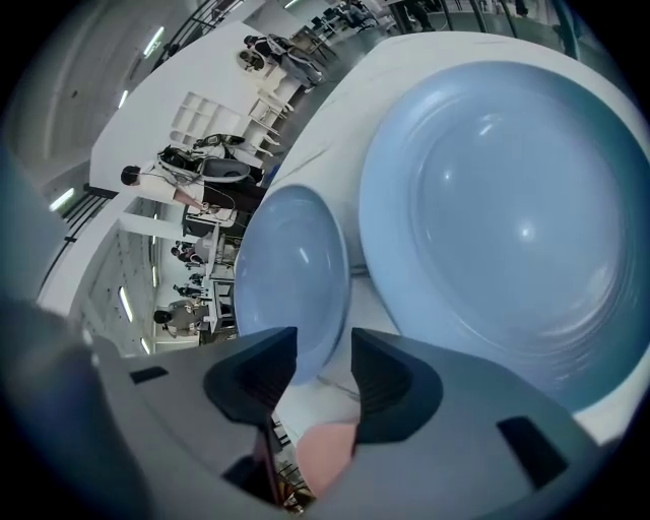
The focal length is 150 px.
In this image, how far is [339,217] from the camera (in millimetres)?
167

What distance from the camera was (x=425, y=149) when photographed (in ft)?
0.341

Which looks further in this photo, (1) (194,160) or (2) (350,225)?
(1) (194,160)

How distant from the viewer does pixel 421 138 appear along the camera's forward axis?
4.05 inches

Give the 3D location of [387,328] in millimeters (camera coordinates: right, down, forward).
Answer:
(53, 60, 116)

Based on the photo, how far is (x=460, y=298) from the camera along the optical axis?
0.276 ft

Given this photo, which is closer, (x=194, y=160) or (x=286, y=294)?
(x=286, y=294)

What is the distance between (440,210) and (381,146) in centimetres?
7.1

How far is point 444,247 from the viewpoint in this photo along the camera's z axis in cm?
9.7

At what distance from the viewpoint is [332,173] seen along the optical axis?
0.186 m

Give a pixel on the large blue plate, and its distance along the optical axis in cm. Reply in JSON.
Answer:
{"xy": [288, 273], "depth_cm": 21.5}

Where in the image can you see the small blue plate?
[508, 223]

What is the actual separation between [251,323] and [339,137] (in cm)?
33.8

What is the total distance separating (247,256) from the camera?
274 millimetres

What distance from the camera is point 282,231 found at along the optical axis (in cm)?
22.7

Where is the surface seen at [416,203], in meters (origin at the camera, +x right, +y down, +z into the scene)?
(0.075, -0.043, 0.110)

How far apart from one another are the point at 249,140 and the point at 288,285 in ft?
10.944

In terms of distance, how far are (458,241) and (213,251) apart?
1554mm

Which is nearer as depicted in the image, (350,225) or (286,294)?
(350,225)
